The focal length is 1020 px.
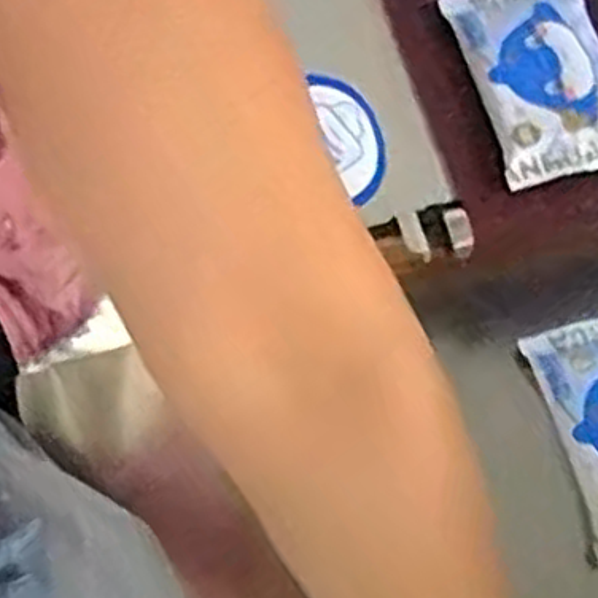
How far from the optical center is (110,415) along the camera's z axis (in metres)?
0.671

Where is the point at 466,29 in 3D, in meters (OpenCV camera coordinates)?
(0.100, -0.160, 0.616)

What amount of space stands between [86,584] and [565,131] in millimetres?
355

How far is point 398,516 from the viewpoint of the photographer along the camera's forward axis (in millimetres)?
323

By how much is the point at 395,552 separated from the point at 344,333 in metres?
0.078

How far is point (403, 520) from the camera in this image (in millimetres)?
324

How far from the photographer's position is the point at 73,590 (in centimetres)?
49.3

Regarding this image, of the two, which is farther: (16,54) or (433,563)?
(433,563)

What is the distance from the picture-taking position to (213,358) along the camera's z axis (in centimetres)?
30.2

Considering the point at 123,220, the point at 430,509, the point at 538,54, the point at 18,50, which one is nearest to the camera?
the point at 18,50

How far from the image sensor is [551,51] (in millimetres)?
602

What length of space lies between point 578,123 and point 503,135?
0.138 feet

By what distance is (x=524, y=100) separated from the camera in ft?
1.924

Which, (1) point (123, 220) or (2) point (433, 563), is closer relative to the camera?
(1) point (123, 220)

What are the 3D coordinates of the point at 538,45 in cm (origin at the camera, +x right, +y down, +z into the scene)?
(14.1, -14.9, 60.6)

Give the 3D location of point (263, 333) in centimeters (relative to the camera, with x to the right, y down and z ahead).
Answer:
(-1.0, 1.0, 29.4)

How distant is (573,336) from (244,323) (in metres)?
0.370

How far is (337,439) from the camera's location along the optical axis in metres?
0.312

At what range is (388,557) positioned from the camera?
0.326 meters

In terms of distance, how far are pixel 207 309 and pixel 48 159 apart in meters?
0.059

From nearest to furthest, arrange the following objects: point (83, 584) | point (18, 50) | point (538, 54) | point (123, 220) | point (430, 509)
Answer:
point (18, 50), point (123, 220), point (430, 509), point (83, 584), point (538, 54)

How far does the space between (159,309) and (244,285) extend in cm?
3.1

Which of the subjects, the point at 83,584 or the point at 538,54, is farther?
the point at 538,54
